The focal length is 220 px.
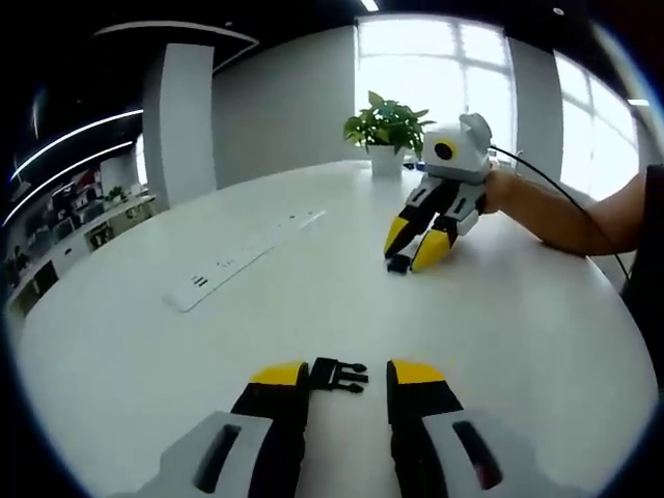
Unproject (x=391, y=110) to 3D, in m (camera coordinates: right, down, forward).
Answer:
(0.197, -0.612, 0.719)

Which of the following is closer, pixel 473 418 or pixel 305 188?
pixel 473 418

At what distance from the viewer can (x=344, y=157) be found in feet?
7.341

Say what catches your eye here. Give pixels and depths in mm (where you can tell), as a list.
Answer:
- potted plant [387,130]: 698 mm
- long white power strip [244,256]: 257 mm
- white table [126,353]

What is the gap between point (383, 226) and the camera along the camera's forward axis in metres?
0.333

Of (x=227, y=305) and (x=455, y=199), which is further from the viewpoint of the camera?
(x=455, y=199)

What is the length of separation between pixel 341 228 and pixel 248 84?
2983 millimetres

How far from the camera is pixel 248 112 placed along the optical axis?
2.120 meters

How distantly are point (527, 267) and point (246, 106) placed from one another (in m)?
3.067

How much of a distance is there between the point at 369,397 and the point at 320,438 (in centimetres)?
3.7

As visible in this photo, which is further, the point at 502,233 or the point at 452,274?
the point at 502,233

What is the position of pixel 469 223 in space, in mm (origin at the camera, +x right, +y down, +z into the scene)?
(137, -42, 208)

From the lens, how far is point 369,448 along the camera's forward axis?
0.081 meters

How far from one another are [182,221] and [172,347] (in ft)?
1.371

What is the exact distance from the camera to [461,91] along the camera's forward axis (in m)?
1.508

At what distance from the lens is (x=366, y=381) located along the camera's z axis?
0.385 ft

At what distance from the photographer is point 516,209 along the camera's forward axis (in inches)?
9.41

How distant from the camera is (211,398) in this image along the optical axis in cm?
9.9
